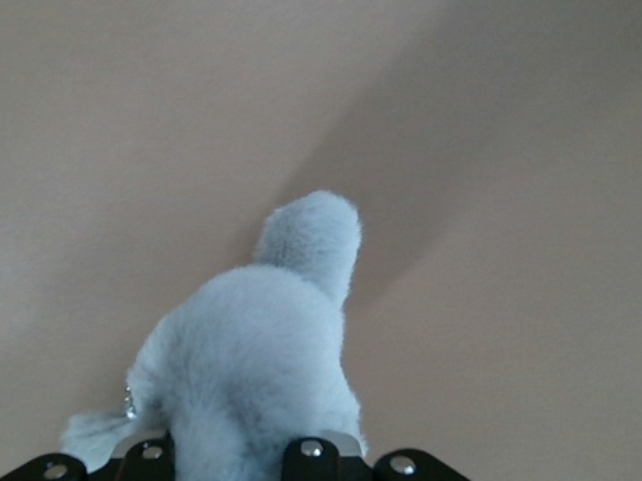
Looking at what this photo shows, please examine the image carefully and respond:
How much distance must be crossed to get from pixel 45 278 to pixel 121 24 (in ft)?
0.444

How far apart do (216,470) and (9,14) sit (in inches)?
9.27

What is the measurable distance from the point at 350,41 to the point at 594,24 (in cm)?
12.0

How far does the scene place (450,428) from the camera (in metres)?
0.319

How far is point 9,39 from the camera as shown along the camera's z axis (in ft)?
0.786

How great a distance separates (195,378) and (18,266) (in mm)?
198

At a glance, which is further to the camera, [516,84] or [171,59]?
[516,84]

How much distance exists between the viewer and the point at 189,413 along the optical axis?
0.115m

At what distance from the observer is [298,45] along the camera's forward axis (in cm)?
25.5

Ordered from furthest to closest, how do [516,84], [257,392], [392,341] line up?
[392,341], [516,84], [257,392]

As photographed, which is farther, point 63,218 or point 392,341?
point 392,341

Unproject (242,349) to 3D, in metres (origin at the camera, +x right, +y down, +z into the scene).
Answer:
(-0.018, 0.024, 0.121)

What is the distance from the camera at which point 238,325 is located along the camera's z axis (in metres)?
0.125

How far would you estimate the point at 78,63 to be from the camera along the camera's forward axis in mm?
246

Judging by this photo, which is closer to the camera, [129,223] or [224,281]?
[224,281]

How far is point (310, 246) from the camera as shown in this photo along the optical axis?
16.4 cm

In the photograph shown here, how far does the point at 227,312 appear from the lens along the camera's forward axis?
0.127 meters

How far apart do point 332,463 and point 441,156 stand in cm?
19.4

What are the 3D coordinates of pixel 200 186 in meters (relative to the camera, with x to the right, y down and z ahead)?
(-0.061, -0.027, 0.268)

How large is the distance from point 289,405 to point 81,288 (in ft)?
0.650

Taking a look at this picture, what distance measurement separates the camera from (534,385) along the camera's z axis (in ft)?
1.042

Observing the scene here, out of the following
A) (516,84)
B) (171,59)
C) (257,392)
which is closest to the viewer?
(257,392)

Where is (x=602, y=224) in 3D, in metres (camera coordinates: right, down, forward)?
(0.149, -0.009, 0.296)
